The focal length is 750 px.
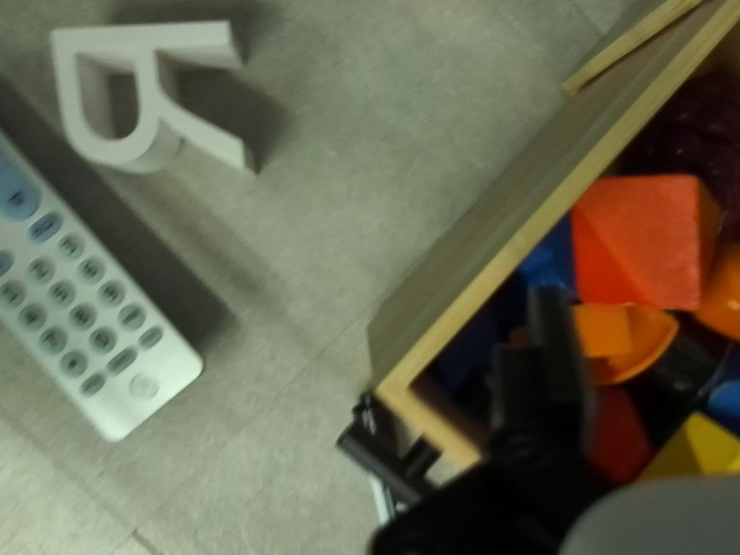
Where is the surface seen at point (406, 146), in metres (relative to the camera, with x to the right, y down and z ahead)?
(0.017, -0.058, 0.338)

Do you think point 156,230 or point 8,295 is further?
point 156,230

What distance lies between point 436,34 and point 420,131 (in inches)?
1.69

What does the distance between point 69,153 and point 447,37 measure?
0.169 meters

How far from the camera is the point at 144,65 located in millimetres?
295

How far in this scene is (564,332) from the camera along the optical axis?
0.422ft

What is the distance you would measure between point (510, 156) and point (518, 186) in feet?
0.302

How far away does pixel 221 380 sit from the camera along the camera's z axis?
33.9 centimetres

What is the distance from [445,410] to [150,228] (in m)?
0.190

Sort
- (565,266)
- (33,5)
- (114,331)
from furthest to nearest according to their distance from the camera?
(33,5), (114,331), (565,266)

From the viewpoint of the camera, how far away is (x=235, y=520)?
1.121ft

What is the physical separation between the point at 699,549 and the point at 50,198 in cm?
29.4

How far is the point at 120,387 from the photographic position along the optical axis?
1.017 feet

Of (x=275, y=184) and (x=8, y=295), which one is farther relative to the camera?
(x=275, y=184)

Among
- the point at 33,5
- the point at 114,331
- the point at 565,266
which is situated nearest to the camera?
the point at 565,266

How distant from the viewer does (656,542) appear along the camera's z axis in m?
0.071

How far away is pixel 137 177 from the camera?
33.5cm

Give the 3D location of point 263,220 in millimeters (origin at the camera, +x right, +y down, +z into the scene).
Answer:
(-46, -25, 337)

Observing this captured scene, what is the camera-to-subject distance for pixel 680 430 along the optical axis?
0.887ft

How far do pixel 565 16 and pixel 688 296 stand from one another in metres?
0.167

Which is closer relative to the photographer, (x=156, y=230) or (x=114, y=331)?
(x=114, y=331)

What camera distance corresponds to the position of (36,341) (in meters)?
0.311

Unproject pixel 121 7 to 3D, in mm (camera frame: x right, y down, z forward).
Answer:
(-103, -113, 333)
